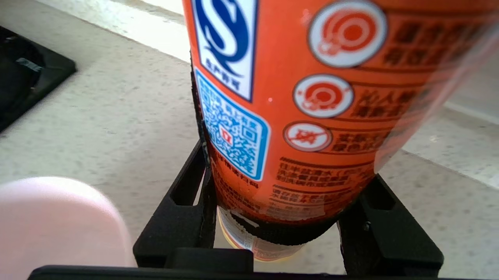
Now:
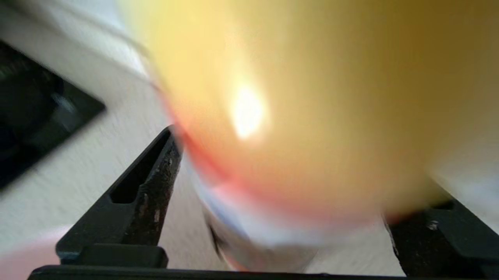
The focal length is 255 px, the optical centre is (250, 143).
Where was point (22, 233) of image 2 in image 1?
out of view
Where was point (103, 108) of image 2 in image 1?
[75, 69]
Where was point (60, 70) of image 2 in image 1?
[26, 35]
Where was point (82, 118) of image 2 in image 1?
[52, 80]
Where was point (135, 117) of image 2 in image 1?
[109, 75]
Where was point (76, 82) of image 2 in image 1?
[44, 45]
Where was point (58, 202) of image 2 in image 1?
[29, 165]
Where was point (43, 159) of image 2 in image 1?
[12, 124]
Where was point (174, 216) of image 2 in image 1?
[155, 171]
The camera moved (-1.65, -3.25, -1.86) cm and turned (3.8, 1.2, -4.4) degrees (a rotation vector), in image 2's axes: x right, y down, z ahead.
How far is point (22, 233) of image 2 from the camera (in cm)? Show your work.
Match in image 1: out of view, so can't triangulate
Depth ≈ 18.9 cm
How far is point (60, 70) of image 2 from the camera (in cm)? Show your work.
Match in image 1: (26, 35)
Lens distortion: small
With the camera's turn undone = (26, 35) rotated by (-3.8, -1.2, 4.4) degrees = (31, 36)
Shift in y = 36 - 70 = -34 px
Pixels from centre = 36 - 143 = -107 px
Depth = (focal length · move down - pixels from centre · move ahead) / shift = (255 · (-3.25) - (-107) · (-1.86)) / (-34) = (-828.75 - 199.02) / (-34) = -1027.77 / (-34) = 30.2 cm
